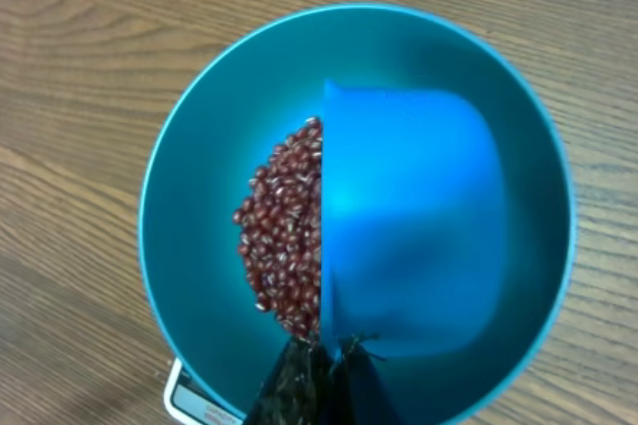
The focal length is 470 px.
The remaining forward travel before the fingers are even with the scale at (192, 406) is 118 millimeters.
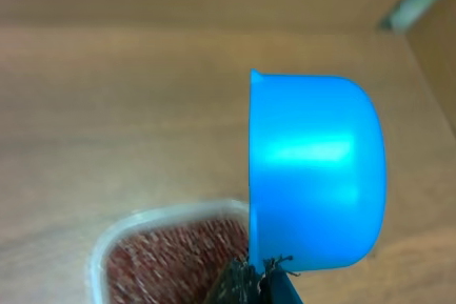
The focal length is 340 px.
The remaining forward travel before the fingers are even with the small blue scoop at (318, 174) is 22 millimeters.
